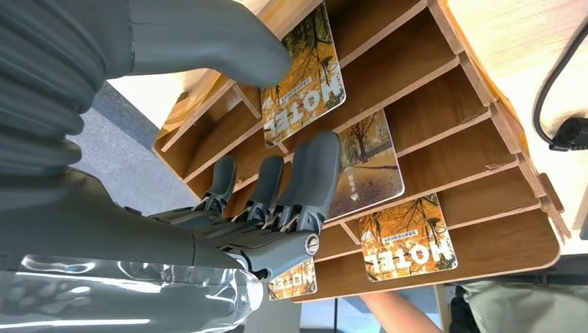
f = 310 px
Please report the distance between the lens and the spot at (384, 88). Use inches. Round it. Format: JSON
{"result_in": 6}
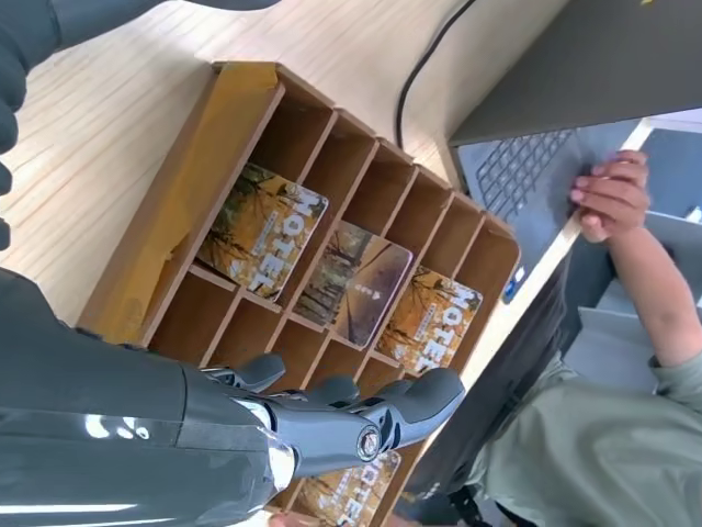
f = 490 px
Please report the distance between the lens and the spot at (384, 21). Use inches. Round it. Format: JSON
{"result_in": 14}
